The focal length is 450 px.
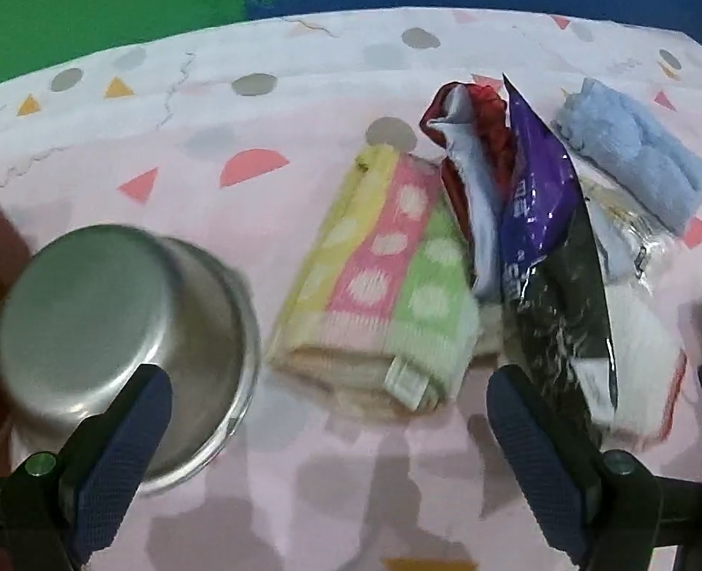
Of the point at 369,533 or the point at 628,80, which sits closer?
the point at 369,533

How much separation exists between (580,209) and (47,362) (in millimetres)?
208

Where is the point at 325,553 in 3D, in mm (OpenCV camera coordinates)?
(-8, 99, 146)

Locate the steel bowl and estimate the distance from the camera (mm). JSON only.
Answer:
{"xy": [128, 337], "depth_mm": 144}

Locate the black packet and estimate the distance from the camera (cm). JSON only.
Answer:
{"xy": [552, 278], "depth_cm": 14.8}

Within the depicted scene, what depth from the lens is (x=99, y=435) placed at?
7.7 centimetres

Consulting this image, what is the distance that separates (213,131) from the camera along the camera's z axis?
25.5 cm

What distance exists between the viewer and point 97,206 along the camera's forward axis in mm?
224

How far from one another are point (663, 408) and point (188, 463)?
0.624 ft

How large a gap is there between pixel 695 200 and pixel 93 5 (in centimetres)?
47.0

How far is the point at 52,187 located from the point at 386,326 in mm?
226

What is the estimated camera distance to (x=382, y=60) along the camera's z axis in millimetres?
300

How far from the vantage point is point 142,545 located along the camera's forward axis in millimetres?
141

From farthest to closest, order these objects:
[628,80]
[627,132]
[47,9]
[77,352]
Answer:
[628,80] > [47,9] > [627,132] > [77,352]

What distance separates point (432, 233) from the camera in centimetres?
17.5

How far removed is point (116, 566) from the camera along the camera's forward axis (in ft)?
0.442

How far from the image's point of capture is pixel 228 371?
0.172m

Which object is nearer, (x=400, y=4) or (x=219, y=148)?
(x=219, y=148)

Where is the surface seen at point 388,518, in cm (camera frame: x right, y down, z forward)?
(1.5, 8.8, 15.4)
